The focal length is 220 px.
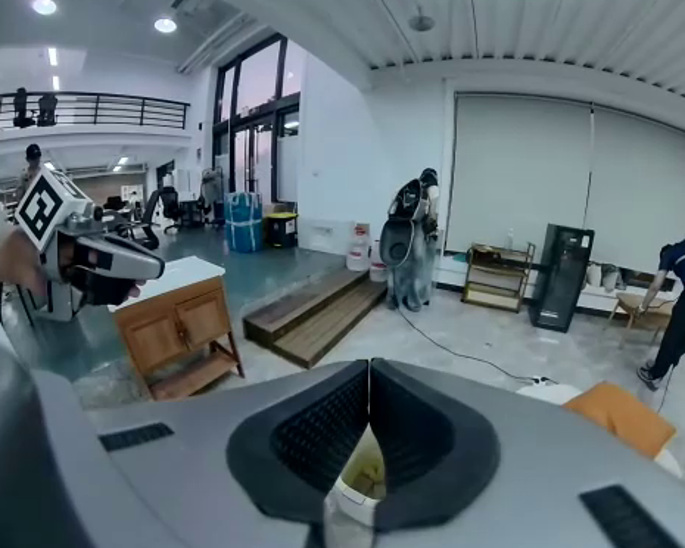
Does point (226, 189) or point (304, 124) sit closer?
point (304, 124)

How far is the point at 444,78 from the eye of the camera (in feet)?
6.428

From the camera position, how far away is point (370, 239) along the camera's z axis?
10.090 ft

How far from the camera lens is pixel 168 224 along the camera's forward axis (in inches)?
222.26

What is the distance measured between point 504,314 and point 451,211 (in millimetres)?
1407

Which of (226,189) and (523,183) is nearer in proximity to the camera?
(523,183)

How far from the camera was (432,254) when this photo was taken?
2183 mm

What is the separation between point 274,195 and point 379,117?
267.4 centimetres

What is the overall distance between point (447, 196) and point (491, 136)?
94.6 cm

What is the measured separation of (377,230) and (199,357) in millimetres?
2462

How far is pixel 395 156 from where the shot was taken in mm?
2591

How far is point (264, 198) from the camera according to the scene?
4.597 m

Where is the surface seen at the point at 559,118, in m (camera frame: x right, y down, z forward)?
(2.456, -1.780, 1.500)

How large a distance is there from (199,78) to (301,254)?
639.1 cm

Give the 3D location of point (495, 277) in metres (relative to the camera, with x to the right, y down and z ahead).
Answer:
(1.818, 0.070, 2.302)

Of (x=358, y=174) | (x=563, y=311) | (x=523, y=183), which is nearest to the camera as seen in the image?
(x=563, y=311)

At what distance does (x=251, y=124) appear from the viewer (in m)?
4.263

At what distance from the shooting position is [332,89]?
2.764 metres

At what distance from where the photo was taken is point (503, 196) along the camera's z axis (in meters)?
2.147

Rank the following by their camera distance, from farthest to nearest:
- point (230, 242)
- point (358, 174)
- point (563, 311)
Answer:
point (230, 242) > point (358, 174) > point (563, 311)

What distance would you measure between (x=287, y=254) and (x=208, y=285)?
7.352 feet

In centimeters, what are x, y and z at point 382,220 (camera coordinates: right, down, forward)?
(53.1, -72.7, 292.4)
